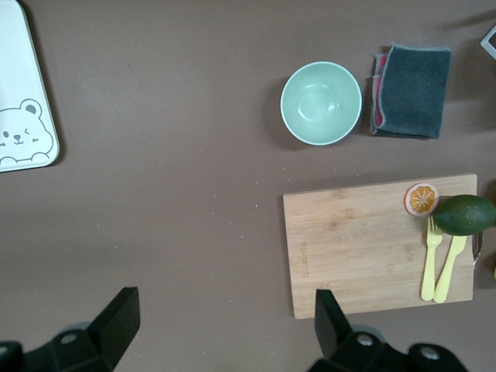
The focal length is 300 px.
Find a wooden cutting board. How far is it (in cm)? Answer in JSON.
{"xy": [357, 246], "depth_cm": 52.1}
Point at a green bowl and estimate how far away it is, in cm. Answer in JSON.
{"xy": [321, 98], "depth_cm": 47.2}
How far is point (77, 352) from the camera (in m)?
0.10
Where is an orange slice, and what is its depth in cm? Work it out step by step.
Location: (422, 195)
Endpoints: (404, 199), (438, 199)
Size in the image = 438 - 404 = 34 px
Physical size ~ 5.7 cm
Depth = focal length * physical size / size in the image = 300 * 5.7 / 34 = 50.3 cm
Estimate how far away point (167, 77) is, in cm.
48.2
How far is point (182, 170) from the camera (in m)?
0.51
